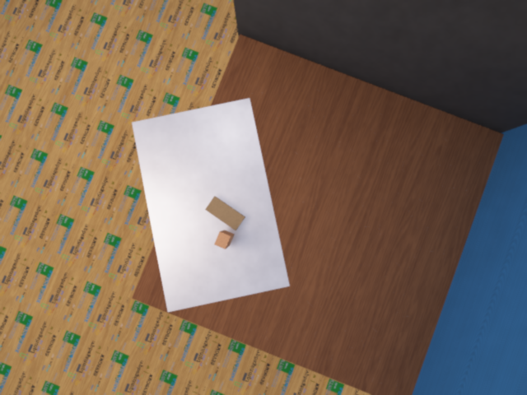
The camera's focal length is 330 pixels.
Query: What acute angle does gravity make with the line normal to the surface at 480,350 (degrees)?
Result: approximately 90 degrees
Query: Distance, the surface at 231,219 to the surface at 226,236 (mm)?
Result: approximately 97 millimeters
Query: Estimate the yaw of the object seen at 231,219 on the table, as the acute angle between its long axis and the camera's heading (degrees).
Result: approximately 55 degrees
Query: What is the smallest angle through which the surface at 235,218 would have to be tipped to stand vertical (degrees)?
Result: approximately 90 degrees
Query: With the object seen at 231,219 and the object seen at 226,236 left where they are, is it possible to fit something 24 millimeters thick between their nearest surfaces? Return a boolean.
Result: false
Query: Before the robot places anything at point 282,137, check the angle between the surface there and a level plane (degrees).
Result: approximately 0 degrees
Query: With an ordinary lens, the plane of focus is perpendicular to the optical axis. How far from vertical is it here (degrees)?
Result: approximately 86 degrees
